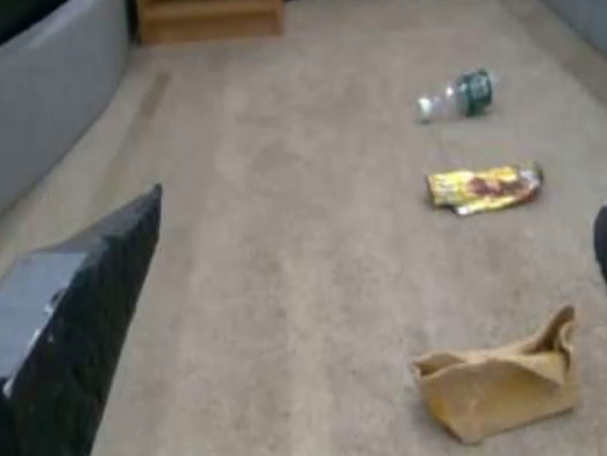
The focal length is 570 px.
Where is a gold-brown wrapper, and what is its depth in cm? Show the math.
Location: (471, 192)
Edges: (431, 196), (542, 183)
Size in pixels = sqrt((542 - 431)^2 + (196 - 183)^2) = 112 px
Actual size ≈ 18.2 cm
Distance from the camera = focal length * actual size / size in pixels = 570 * 18.2 / 112 = 92.6 cm
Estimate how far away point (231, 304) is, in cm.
76.6
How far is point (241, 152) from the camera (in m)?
1.094
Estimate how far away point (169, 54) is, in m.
1.556
